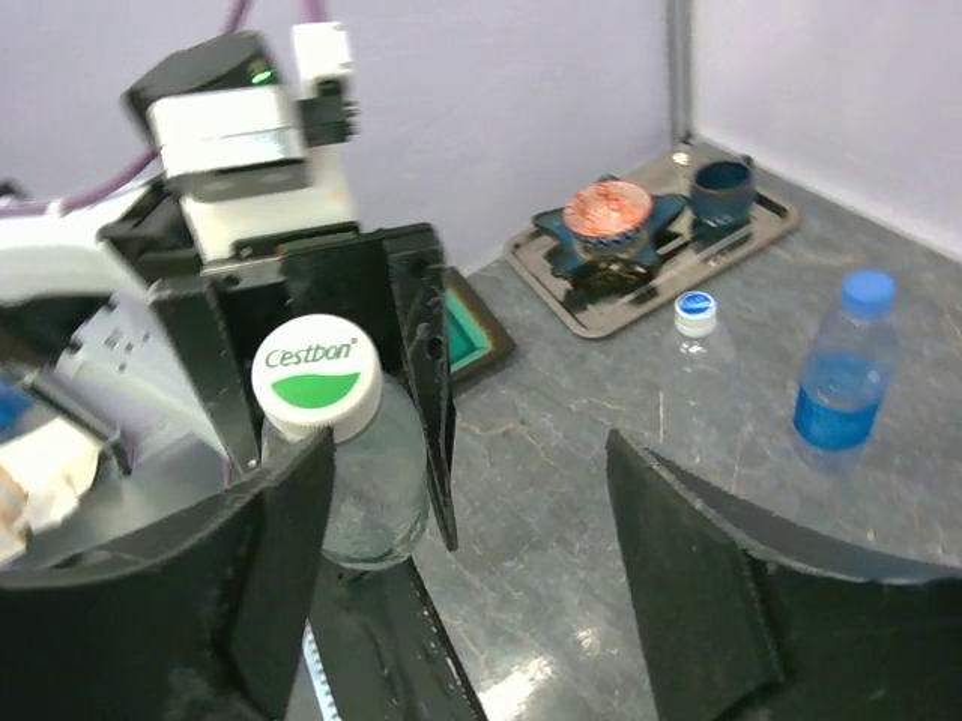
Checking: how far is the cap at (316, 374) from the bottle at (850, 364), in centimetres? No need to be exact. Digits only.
45

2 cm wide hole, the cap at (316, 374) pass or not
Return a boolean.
false

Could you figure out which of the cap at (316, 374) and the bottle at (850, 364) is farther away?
bottle

